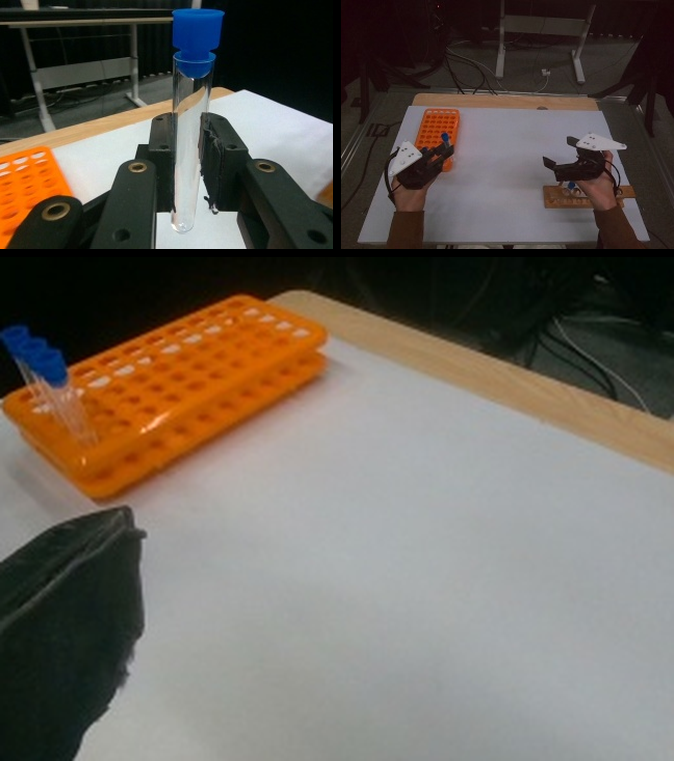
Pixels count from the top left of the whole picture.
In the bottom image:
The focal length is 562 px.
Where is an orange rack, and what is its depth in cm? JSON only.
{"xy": [184, 377], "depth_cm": 44.3}
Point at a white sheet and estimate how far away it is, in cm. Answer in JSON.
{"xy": [417, 640], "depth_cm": 31.2}
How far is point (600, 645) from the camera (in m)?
0.305
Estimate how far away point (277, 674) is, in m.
0.300
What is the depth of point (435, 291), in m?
1.582
